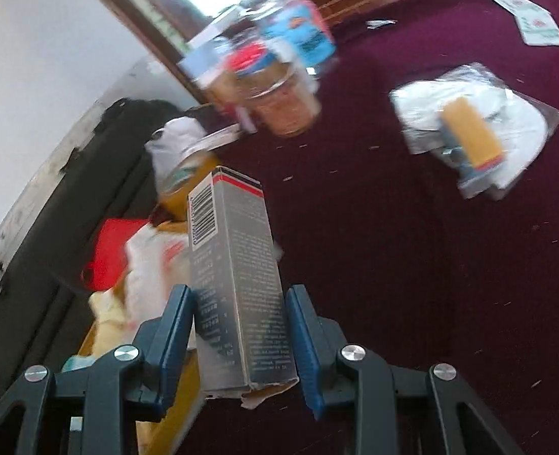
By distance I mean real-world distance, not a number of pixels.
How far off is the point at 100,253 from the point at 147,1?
131.8 centimetres

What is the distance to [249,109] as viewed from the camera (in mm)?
485

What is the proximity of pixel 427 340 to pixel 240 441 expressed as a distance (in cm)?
15.9

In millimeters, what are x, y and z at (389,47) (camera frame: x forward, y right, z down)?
(446, 199, -301)

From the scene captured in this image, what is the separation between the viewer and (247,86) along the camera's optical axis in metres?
0.393

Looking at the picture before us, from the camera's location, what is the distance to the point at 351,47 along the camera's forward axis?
516 millimetres

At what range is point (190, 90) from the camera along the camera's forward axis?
165.7cm

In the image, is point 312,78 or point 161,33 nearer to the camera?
point 312,78

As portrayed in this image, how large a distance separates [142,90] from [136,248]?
157.5 centimetres

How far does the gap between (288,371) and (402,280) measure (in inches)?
5.98

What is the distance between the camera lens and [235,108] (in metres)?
0.481

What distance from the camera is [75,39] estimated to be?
1151mm

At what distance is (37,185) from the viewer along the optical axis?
112.2cm

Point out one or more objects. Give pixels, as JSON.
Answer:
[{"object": "clear bag", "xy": [474, 123]}]

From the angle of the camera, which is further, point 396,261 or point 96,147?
point 96,147

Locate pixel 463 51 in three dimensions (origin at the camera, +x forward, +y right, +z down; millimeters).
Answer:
(334, 271, -240)

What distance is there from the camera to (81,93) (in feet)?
4.140
